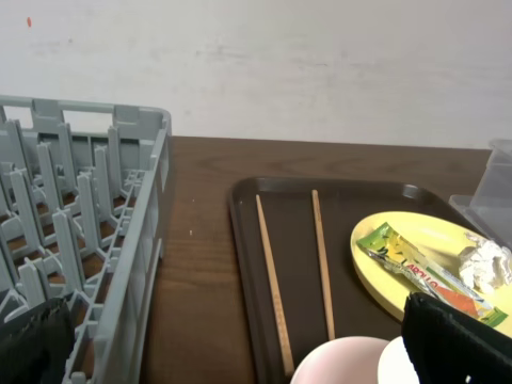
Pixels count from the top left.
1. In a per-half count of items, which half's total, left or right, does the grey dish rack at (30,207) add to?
left
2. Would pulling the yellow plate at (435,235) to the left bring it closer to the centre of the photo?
yes
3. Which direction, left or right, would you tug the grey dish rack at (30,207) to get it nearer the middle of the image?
right
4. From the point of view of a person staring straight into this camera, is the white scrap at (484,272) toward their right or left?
left
